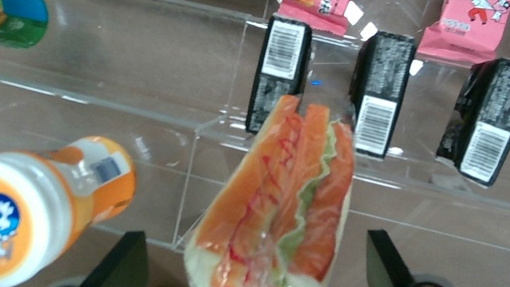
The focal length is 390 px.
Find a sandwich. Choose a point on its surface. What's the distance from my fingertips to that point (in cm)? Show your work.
Where the fingertips would meet: at (260, 235), depth ≈ 15.5 cm
Sandwich: at (280, 212), depth ≈ 14.4 cm
Forward = object depth - fingertip depth = 14.4 - 15.5 = -1.1 cm
Right of the fingertips ≈ 0.8 cm
Down from the fingertips ≈ -1.2 cm
Total distance = √(forward² + right² + down²) = √((-1.1)² + 0.8² + (-1.2)²) = 1.8 cm
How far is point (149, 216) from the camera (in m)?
0.388
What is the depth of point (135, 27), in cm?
38.1
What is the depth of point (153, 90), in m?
0.382
